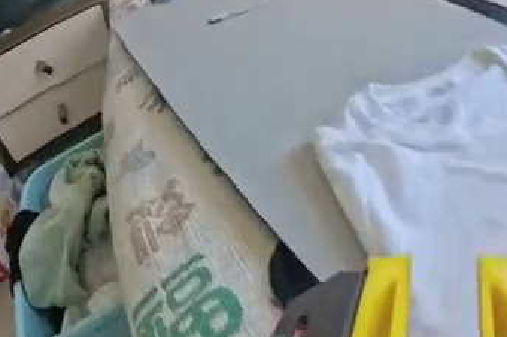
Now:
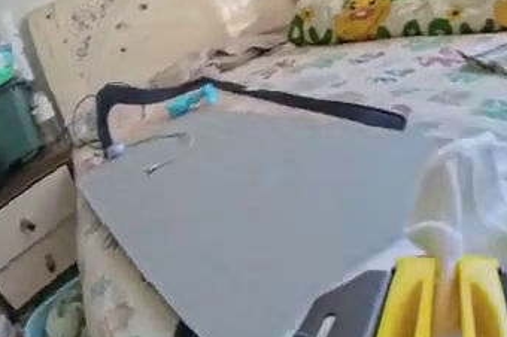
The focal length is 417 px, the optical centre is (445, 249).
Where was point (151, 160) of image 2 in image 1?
[216, 9]
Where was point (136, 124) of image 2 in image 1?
out of view
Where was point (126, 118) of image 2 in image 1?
out of view
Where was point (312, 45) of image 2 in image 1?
out of view
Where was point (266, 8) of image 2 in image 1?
out of view
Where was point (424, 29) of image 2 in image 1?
out of view
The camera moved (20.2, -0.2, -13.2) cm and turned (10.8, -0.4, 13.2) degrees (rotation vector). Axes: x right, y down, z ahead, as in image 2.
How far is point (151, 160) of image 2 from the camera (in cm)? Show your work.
Same point in image 1: (216, 9)
Lens distortion: too large to triangulate
Depth by eye ≈ 93.1 cm
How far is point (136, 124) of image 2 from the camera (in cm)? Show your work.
Same point in image 1: out of view, so can't triangulate
Depth by eye ≈ 127.0 cm
